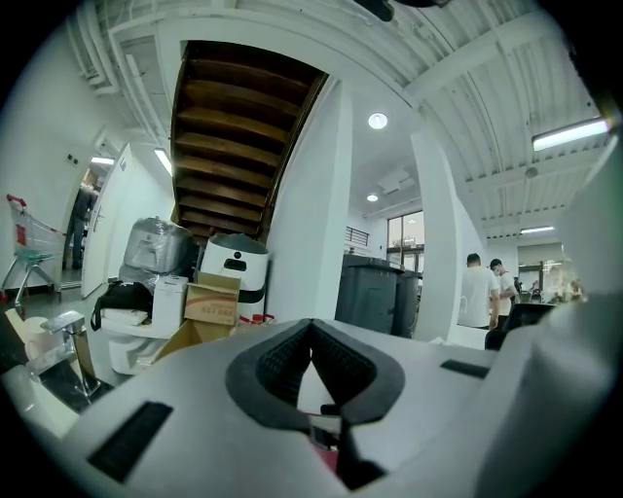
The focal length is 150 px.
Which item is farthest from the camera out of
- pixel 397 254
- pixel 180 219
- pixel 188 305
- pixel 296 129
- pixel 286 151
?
pixel 397 254

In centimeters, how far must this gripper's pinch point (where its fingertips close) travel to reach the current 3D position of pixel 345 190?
62.7

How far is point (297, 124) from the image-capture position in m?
1.149

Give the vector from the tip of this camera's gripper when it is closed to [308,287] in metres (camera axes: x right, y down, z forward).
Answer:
(-0.023, 0.113, 0.501)

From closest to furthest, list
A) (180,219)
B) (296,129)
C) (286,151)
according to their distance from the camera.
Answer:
(296,129), (286,151), (180,219)

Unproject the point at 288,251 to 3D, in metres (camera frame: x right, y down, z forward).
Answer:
(-0.157, 0.022, 0.997)

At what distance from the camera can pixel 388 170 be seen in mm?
5003

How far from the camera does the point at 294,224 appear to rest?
1013 mm

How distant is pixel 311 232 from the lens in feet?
2.308

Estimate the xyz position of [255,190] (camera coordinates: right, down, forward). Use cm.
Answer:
(-71.5, -74.4, 174.3)

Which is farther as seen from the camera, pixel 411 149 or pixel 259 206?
pixel 411 149

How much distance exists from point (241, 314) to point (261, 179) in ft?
4.724

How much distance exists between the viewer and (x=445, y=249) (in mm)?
798

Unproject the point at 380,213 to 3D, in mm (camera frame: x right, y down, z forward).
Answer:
(3453, -1760, 6937)

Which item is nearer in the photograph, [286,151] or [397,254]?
[286,151]

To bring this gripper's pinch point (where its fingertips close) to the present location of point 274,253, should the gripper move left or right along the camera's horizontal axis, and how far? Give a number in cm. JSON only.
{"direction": "left", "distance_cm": 40.3}

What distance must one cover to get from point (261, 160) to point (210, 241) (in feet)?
3.184

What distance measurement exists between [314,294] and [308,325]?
1.508 feet

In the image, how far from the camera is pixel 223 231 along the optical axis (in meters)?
2.008

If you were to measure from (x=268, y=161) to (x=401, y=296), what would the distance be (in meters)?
1.877

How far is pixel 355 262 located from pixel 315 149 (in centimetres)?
83.8

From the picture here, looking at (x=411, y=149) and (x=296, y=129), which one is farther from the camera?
(x=411, y=149)

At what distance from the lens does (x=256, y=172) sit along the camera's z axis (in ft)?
5.116

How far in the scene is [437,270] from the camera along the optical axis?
82.5 cm

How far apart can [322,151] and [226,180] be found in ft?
4.416

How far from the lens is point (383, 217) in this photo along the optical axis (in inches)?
276.95

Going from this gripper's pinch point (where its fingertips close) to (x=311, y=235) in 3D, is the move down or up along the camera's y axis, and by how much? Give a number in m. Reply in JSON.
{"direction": "up", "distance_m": 0.112}
